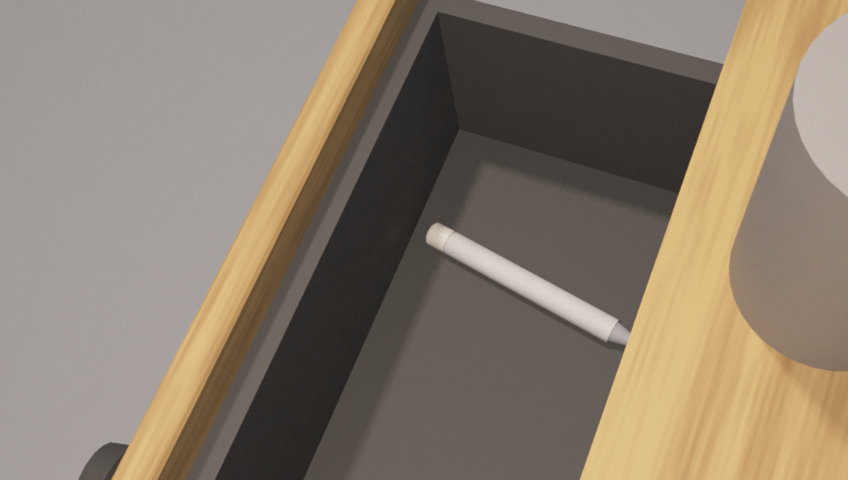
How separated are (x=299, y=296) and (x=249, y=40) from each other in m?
0.50

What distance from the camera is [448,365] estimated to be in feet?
1.23

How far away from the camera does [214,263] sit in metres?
0.69

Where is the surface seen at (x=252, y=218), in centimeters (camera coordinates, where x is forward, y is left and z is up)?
(29.8, 5.1, 0.6)

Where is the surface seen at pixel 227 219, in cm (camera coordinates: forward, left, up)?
(70.2, 13.6, 1.4)

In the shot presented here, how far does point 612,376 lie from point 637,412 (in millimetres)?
123

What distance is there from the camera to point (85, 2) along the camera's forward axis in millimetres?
799

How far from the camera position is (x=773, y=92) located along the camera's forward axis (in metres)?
0.27

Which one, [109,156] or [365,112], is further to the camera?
[109,156]

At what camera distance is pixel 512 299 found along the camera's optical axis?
1.249ft

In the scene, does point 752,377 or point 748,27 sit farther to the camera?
point 748,27

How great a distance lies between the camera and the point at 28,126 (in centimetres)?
75.6

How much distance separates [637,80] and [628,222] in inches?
2.83

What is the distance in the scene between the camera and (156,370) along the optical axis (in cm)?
66.2

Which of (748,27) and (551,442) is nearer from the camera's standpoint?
(748,27)

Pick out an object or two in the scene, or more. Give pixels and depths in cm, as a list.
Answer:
- pen (527, 284): 37.3 cm

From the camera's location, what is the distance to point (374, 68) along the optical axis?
0.33m

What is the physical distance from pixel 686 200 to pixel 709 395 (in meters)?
0.05
